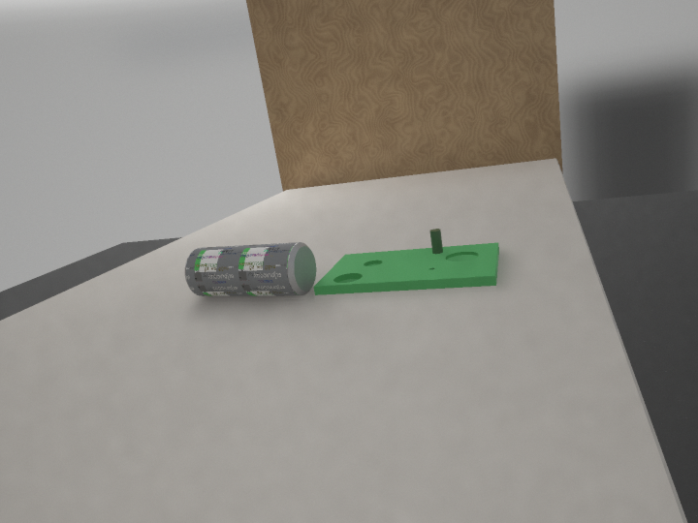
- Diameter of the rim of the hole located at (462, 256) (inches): 1.3
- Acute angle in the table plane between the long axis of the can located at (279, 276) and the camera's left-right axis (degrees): 23
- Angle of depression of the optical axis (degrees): 16
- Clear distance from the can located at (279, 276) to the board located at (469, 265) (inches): 0.2
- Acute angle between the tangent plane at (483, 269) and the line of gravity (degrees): 90
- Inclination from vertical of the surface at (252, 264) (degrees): 30
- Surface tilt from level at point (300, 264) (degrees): 90
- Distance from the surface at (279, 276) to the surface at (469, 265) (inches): 7.2
